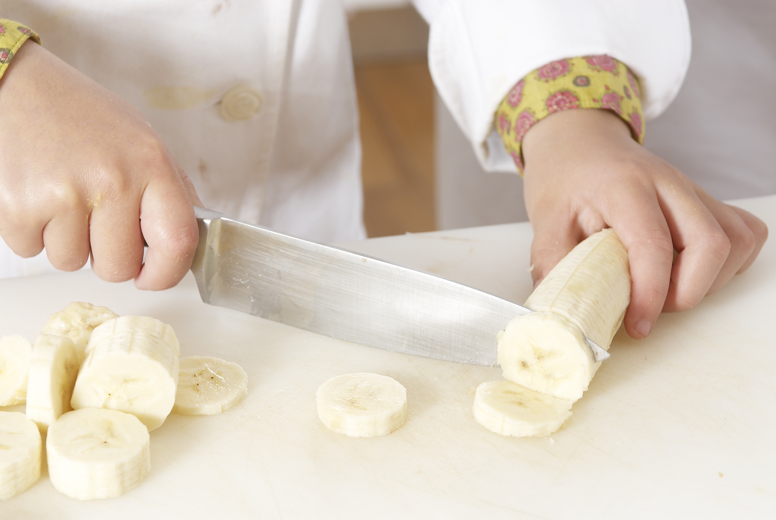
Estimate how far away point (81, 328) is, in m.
0.62
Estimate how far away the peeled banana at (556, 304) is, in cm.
61.1
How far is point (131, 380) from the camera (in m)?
0.59
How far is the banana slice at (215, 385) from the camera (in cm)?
61.1
